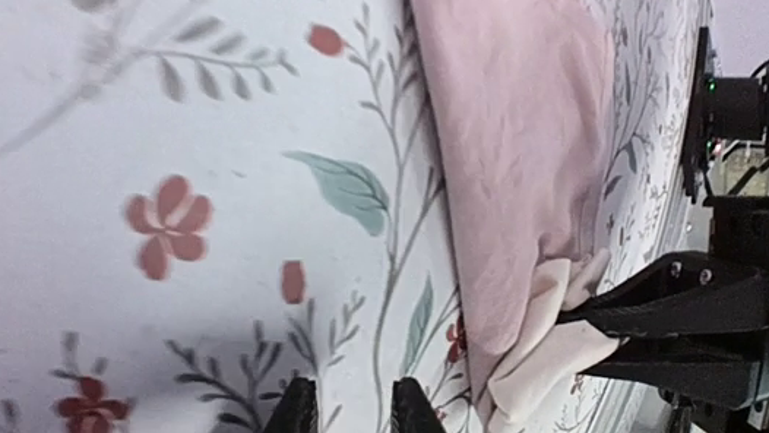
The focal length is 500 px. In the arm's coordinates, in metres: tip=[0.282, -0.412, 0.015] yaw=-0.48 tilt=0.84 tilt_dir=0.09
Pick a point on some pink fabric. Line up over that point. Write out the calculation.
Pink fabric: pixel (515, 49)
Spot straight below the gripper: (319, 378)
Offset right in the image ≈ 0.064 m
Offset up in the image ≈ 0.078 m
Image right, in the arm's axes = (cos(yaw), sin(yaw)) = (cos(-0.48), sin(-0.48)) = (0.887, -0.462)
Image up, in the arm's axes = (-sin(yaw), cos(yaw)) = (0.462, 0.887)
Move = offset right × image right + offset up × image up = 0.064 × (0.887, -0.462) + 0.078 × (0.462, 0.887) = (0.093, 0.040) m
New position = tip + move = (0.282, -0.412) + (0.093, 0.040) = (0.375, -0.372) m
Distance to move = √(0.093² + 0.040²) = 0.101 m
Already lined up (within 0.02 m)? 0.101 ≥ 0.02, so no
